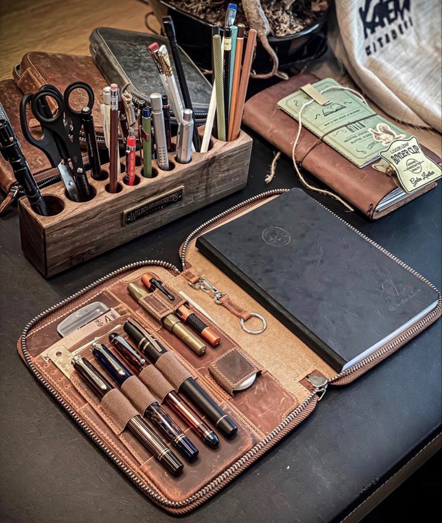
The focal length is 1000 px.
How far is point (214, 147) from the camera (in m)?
1.117
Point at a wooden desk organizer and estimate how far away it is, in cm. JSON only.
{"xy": [128, 205], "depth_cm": 105.4}
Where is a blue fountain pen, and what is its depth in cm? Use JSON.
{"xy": [152, 408], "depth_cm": 92.8}
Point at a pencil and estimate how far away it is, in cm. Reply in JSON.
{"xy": [236, 76], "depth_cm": 110.1}
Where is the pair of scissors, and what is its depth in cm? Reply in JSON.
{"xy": [59, 134], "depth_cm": 100.0}
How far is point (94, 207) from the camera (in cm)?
101.5
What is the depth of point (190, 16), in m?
1.243
